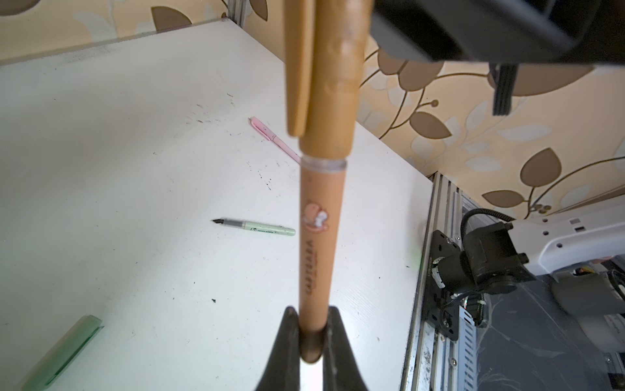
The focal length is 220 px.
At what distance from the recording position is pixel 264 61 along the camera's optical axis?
56.3cm

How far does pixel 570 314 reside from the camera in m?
0.535

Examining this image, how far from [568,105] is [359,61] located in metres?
0.666

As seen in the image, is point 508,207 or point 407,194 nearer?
point 407,194

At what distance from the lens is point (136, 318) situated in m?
0.234

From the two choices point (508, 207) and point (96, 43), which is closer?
point (96, 43)

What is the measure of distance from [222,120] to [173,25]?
30.2 centimetres

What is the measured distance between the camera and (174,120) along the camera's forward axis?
1.223ft

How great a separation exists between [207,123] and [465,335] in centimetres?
58.1

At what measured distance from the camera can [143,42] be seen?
0.433 metres

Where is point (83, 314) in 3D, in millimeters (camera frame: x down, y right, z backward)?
(113, -231, -220)

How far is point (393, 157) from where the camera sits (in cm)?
58.0

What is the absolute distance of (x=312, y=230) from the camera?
2.44 inches

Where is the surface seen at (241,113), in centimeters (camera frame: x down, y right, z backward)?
(-15.3, -14.3, -44.0)

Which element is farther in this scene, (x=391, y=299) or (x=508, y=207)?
(x=508, y=207)

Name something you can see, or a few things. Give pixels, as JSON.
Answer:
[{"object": "clear ring", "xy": [324, 165]}]

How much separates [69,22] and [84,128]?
0.204 metres

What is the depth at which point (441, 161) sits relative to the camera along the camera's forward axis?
2.032 ft
